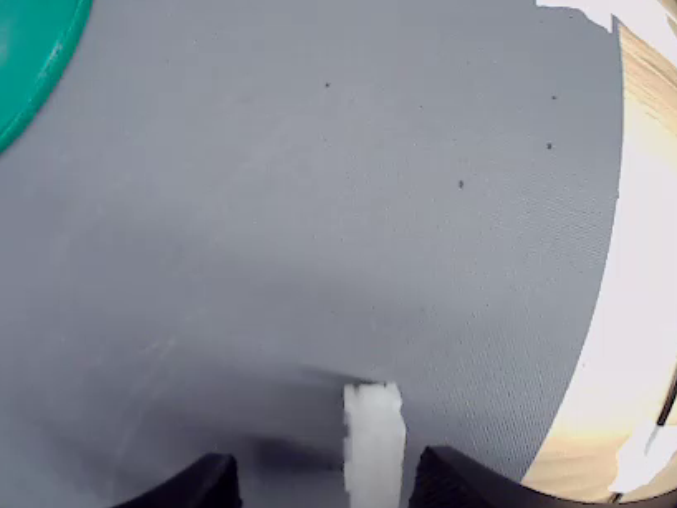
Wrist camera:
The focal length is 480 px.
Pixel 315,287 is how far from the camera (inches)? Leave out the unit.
3.9

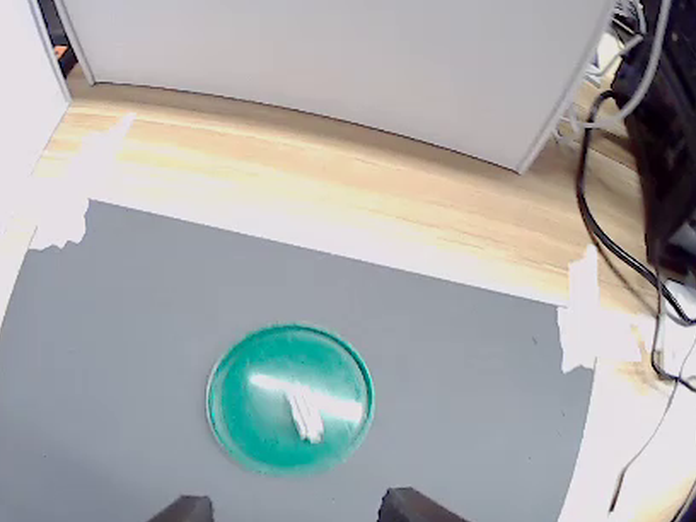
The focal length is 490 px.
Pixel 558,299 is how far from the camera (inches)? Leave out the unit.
11.2

